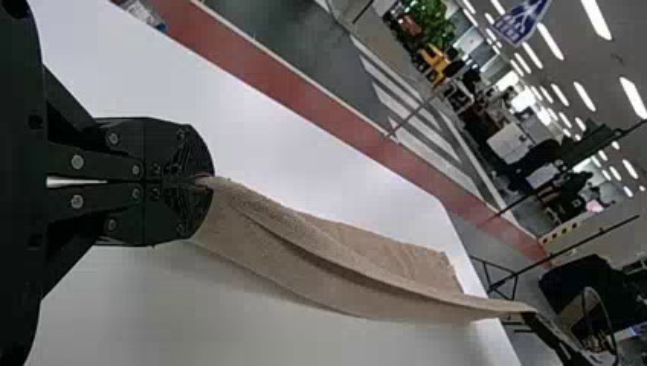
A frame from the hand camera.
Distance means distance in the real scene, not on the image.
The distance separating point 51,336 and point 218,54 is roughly 250.6 cm.
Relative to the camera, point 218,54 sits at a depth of 245.8 cm.
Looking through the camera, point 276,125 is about 71.3 cm away.
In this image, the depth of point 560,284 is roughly 406.1 cm.
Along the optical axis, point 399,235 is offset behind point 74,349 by 51.5 cm.
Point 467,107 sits 706.9 cm from the camera.
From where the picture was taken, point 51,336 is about 26.6 cm away.
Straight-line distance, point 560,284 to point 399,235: 443.8 cm.
